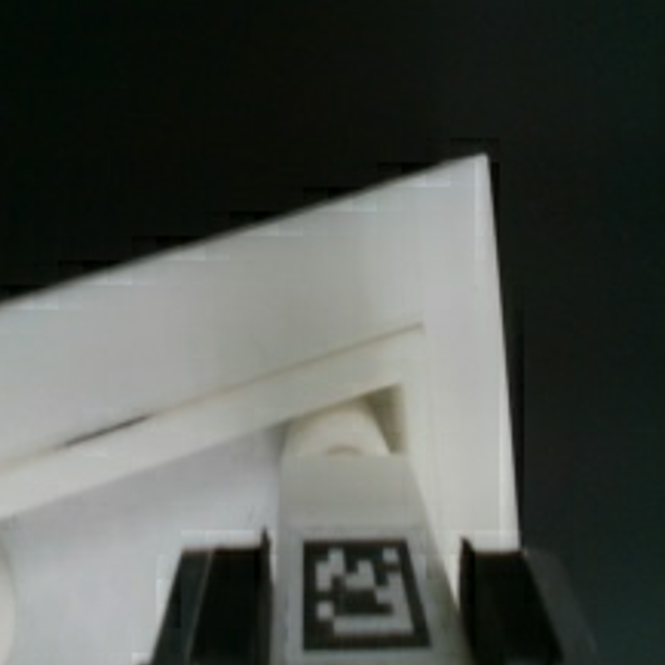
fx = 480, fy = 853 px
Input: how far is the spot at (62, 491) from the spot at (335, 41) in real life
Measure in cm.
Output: 9.9 centimetres
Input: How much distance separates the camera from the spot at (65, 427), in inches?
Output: 4.6 inches
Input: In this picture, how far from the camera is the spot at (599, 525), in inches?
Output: 6.4 inches
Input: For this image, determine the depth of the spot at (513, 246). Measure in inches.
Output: 5.9 inches
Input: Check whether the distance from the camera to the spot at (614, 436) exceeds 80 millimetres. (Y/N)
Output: Y
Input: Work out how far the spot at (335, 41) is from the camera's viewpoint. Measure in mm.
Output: 140 millimetres
